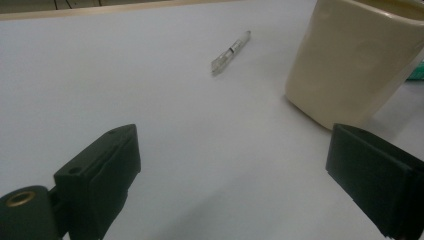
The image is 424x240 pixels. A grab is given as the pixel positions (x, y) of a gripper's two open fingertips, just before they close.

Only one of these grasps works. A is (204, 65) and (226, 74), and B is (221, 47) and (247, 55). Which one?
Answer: B

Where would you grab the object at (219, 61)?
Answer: [[224, 47], [244, 54]]

